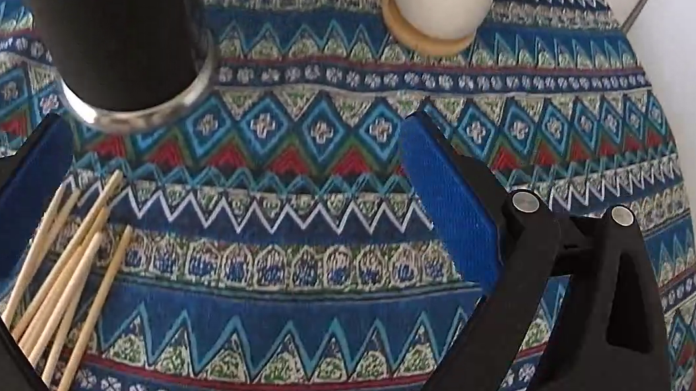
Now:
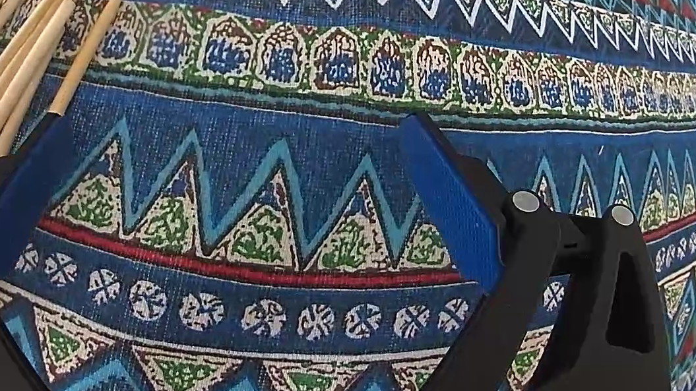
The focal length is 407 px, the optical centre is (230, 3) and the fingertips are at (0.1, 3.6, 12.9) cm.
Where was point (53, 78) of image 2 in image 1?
[96, 278]
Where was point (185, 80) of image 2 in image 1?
[178, 281]
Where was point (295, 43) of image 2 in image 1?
[245, 257]
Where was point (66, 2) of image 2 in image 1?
[99, 232]
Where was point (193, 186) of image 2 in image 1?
[186, 342]
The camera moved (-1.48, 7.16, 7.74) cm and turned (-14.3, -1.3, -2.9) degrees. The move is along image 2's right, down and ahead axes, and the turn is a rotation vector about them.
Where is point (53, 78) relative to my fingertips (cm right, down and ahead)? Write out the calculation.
In image 1: (96, 278)
Lens distortion: too large to triangulate
Estimated depth ≈ 12.7 cm
Right of the camera ≈ -6.0 cm
Down from the camera ≈ 2.6 cm
From the fingertips = (right, down, depth) − fingertips = (-6.0, 2.6, 12.7) − (0.1, 3.6, 12.9) = (-6.1, -1.0, -0.2) cm
If I closed now, would that point be between the fingertips? no
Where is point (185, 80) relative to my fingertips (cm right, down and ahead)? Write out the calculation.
In image 1: (178, 281)
Lens distortion: too large to triangulate
Estimated depth ≈ 12.7 cm
Right of the camera = (x − centre x) × depth / focal length = (185 − 230) × 12.7 / 407 = -1.4 cm
Down from the camera = (y − centre y) × depth / focal length = (80 − 3) × 12.7 / 407 = 2.4 cm
From the fingertips = (right, down, depth) − fingertips = (-1.4, 2.4, 12.7) − (0.1, 3.6, 12.9) = (-1.5, -1.2, -0.2) cm
If I closed now, would that point be between the fingertips? maybe
